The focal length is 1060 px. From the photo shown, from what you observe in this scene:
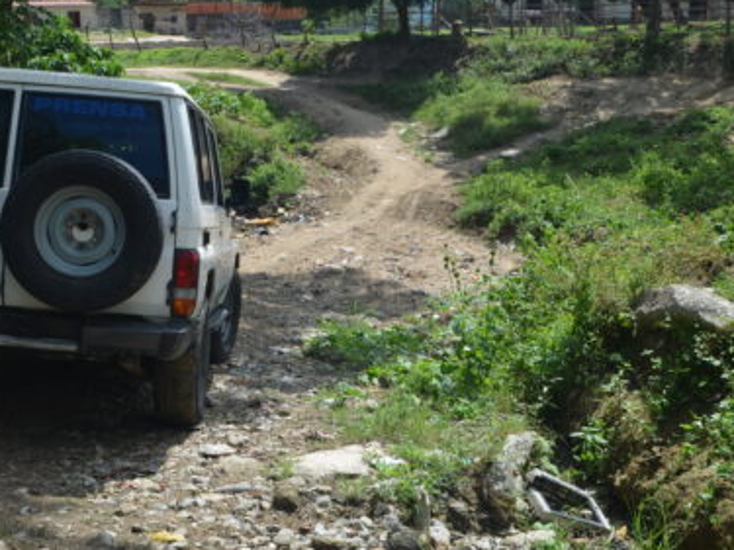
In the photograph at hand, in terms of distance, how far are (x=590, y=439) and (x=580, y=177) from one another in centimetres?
1232

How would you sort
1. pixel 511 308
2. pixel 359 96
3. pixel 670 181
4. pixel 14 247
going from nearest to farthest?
1. pixel 14 247
2. pixel 511 308
3. pixel 670 181
4. pixel 359 96

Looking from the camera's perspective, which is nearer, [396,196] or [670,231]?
[670,231]

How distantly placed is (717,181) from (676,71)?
12268 mm

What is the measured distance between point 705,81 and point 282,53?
18020 mm

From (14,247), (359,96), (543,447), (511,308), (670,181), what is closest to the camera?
(14,247)

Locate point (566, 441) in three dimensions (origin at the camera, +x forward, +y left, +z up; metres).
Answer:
(7.86, -1.48, -1.23)

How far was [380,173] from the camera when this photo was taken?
21.3 meters

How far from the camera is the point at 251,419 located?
733 cm

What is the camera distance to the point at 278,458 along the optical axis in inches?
255

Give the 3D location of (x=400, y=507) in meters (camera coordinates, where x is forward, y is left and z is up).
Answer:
(5.73, -0.18, -1.26)

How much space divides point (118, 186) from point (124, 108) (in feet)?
2.08

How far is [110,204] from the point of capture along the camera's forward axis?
5.84 metres

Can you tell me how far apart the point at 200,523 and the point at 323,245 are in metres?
10.6

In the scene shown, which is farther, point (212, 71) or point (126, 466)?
point (212, 71)

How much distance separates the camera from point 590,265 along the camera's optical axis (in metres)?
9.26

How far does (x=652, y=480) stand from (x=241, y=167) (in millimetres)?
14240

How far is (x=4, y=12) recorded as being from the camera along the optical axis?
9.48 meters

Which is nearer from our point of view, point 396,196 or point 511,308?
point 511,308

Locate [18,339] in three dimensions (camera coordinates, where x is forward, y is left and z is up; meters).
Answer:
(5.86, 1.93, -0.36)

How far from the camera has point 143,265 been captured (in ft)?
19.0

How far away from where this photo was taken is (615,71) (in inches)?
1111

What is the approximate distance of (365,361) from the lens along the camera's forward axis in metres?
9.32
